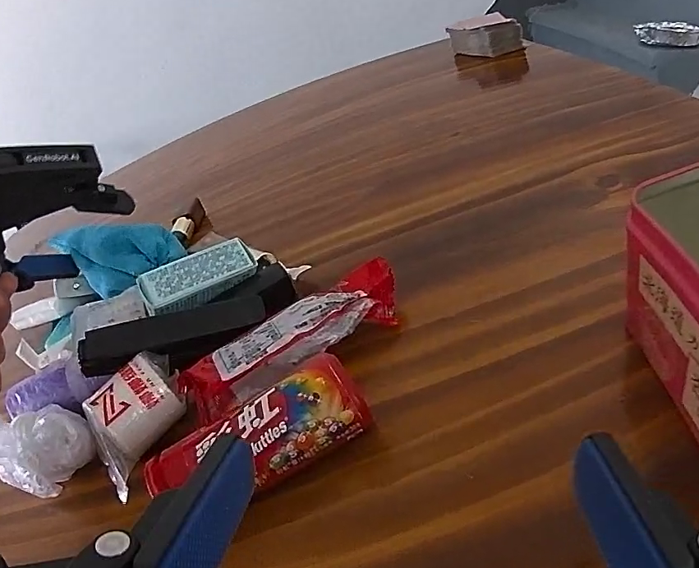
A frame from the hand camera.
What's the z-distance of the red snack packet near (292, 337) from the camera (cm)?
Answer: 22.3 centimeters
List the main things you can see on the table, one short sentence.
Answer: There's a red Skittles container, a red and clear wrapper, a long black box, a light teal patterned box, a blue cloth-like item, a white roll in plastic, a crumpled plastic bag, a red tin and a small stack at the far edge.
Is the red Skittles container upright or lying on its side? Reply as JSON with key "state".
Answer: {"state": "lying on its side"}
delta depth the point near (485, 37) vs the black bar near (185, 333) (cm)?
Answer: 34.4 centimeters
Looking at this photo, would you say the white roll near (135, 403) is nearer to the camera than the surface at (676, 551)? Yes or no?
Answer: no
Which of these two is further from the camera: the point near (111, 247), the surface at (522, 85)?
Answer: the surface at (522, 85)
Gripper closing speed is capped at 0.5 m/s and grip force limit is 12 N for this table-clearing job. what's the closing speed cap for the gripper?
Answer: 0.5 m/s
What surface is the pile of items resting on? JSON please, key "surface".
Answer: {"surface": "brown wooden table"}
